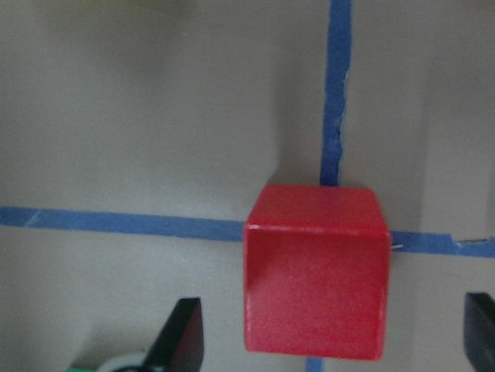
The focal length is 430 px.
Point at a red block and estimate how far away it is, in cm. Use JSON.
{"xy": [318, 241], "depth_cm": 14.7}
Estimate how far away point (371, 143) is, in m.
0.186
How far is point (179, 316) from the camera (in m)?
0.131
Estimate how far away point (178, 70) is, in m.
0.185
